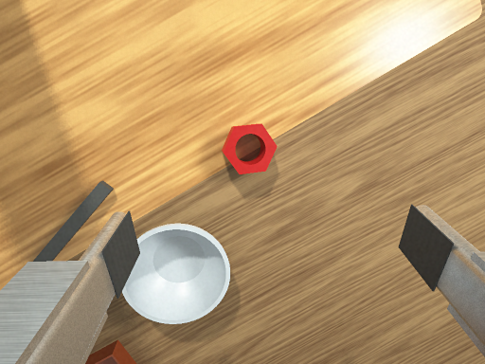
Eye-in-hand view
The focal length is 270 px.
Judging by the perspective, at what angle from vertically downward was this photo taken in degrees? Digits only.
14
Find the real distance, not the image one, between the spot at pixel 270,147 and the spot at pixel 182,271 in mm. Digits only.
136
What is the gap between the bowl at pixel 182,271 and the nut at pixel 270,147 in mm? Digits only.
53
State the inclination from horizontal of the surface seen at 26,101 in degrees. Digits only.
0
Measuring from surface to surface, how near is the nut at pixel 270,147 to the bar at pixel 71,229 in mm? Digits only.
96
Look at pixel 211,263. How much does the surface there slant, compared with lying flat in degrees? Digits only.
46
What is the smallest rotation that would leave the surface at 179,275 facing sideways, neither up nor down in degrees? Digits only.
90
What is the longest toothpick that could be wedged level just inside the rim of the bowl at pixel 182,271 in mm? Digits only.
79
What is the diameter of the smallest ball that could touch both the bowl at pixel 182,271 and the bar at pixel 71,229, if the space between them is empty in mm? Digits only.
45
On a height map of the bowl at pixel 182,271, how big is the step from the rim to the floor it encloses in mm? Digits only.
28
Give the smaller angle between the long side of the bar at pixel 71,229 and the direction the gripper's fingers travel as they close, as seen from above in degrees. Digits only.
47
